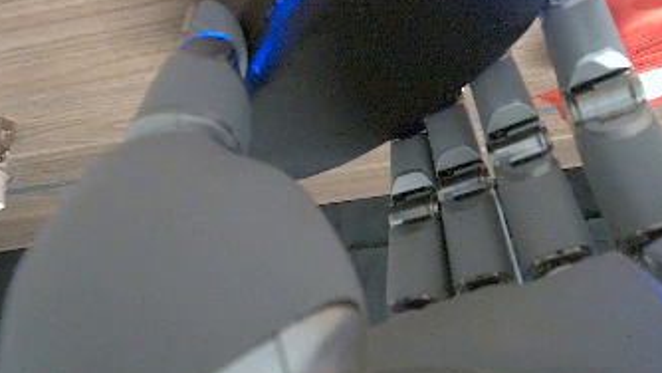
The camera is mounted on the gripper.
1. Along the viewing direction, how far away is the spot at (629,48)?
Approximately 223 millimetres
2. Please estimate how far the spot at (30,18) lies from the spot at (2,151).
Approximately 127 millimetres
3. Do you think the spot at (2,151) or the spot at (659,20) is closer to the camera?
The spot at (659,20)
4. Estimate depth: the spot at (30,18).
Approximately 223 millimetres
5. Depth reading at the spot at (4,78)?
Approximately 270 millimetres
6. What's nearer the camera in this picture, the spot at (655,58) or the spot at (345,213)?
The spot at (655,58)
